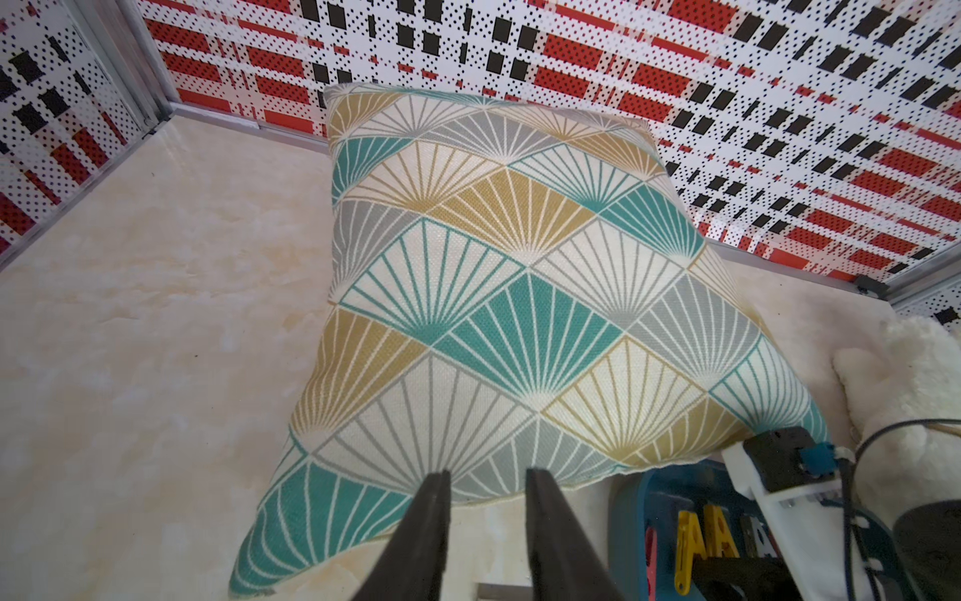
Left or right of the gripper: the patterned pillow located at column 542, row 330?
Right
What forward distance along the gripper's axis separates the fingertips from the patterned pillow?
111 millimeters
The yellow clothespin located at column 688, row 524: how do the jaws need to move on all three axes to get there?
Right by 183 millimeters / down by 219 millimeters / forward by 121 millimeters
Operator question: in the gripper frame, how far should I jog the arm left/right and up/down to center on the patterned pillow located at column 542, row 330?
Right by 35 millimeters / down by 21 millimeters
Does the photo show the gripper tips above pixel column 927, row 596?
Yes
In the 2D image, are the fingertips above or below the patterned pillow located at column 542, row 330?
Below
